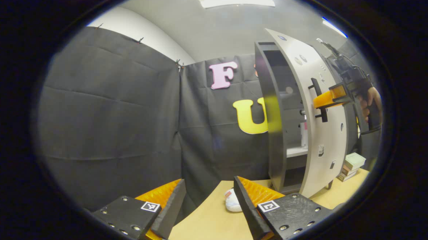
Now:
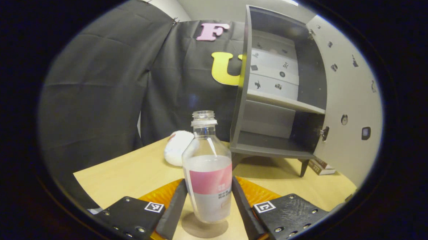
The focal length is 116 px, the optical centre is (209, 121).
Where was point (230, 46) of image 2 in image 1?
[246, 90]
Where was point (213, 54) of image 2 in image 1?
[234, 104]
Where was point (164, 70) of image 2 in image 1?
[192, 129]
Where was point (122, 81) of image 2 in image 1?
[156, 147]
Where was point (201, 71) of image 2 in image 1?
[228, 125]
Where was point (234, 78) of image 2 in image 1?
[260, 126]
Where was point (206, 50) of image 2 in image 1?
[226, 100]
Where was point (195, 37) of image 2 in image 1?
[209, 86]
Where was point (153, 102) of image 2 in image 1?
[191, 160]
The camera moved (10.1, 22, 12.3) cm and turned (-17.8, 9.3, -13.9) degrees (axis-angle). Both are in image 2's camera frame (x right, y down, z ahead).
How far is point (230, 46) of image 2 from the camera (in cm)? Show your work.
In image 1: (246, 90)
Lens distortion: too large to triangulate
Depth ≈ 82.4 cm
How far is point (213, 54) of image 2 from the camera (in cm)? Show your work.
In image 1: (234, 104)
Lens distortion: too large to triangulate
Depth ≈ 84.1 cm
